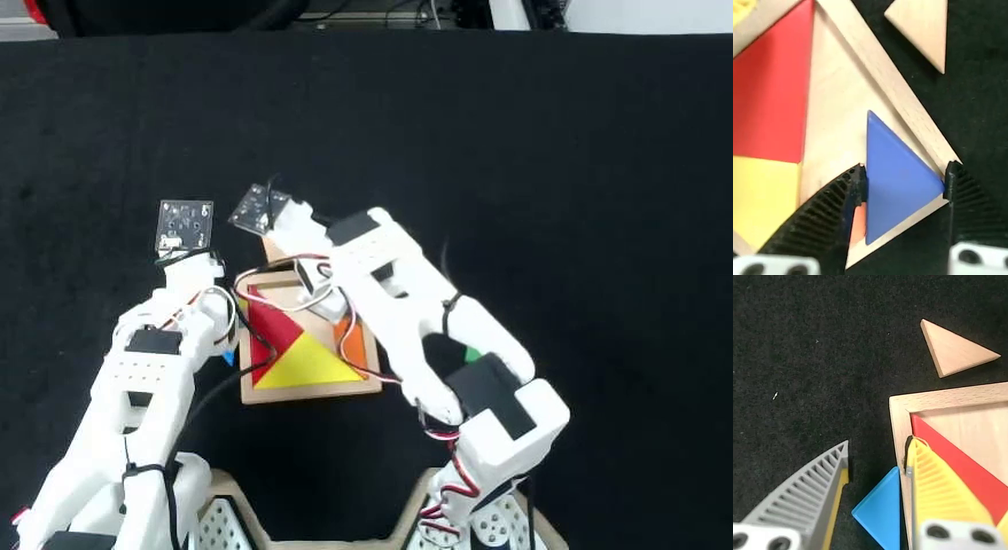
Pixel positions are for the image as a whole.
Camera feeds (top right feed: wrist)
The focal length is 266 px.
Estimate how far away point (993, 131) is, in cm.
13.7
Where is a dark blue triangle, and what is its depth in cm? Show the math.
Location: (890, 190)
Edges: (867, 177), (939, 178)
Size in the image = sqrt((939 - 867)^2 + (178 - 177)^2) = 72 px
Physical size: about 3.4 cm
Distance = focal length * physical size / size in the image = 266 * 3.4 / 72 = 12.6 cm
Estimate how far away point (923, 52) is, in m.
0.117
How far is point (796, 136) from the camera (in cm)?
12.5
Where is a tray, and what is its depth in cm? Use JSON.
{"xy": [898, 88], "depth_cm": 12.4}
